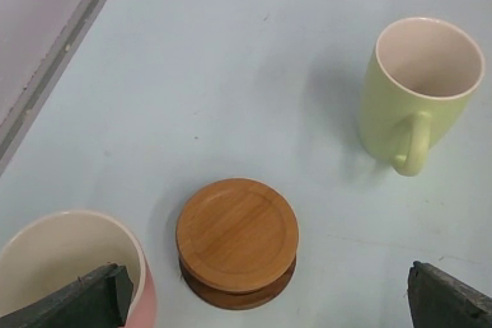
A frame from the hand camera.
Q1. Where would you grab the yellow-green mug at 425,69, its right or left side, to pull it in toward the middle of the image?
A1. left

Q2. Would the pink mug at 64,244 mostly fit inside a crop of the image's left half?
A2. yes

Q3. Would moving the pink mug at 64,244 rightward in the camera view bring it horizontally closer to the yellow-green mug at 425,69?
A3. yes

Q4. Rejecting the object shown higher in the frame, which of the pink mug at 64,244 or the yellow-green mug at 425,69 would be chosen?
A4. the pink mug

